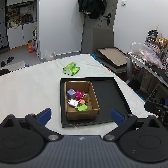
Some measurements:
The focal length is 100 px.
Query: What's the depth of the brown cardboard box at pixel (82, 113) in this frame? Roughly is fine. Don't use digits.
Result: forty-three centimetres
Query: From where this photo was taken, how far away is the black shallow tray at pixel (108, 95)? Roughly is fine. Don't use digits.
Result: sixty-four centimetres
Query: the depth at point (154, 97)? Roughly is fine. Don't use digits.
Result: eighty-nine centimetres
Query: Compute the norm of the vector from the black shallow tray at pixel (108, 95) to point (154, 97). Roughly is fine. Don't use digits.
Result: sixty-nine centimetres
